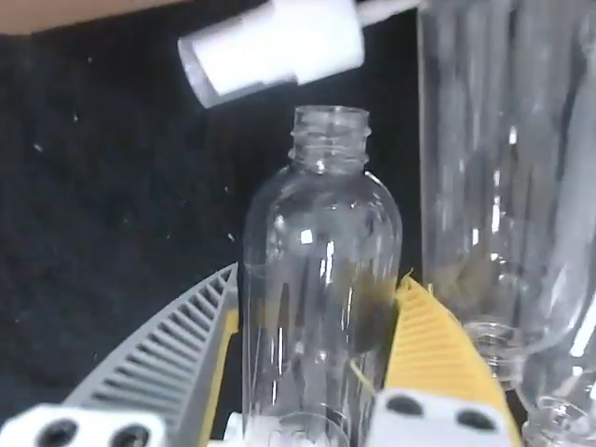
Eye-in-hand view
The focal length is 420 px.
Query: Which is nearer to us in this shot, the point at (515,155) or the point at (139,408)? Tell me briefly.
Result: The point at (139,408) is closer.
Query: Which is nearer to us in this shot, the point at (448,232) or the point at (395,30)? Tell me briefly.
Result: The point at (395,30) is closer.
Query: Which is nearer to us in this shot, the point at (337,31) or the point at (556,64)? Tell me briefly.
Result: The point at (337,31) is closer.
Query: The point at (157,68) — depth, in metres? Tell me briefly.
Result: About 0.122 m from the camera.
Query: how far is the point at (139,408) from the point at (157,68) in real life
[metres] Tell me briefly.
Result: Best guess: 0.090 m.
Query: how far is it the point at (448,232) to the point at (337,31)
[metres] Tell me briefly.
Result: Just about 0.076 m.
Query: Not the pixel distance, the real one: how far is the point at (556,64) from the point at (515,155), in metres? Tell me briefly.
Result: Just about 0.029 m.
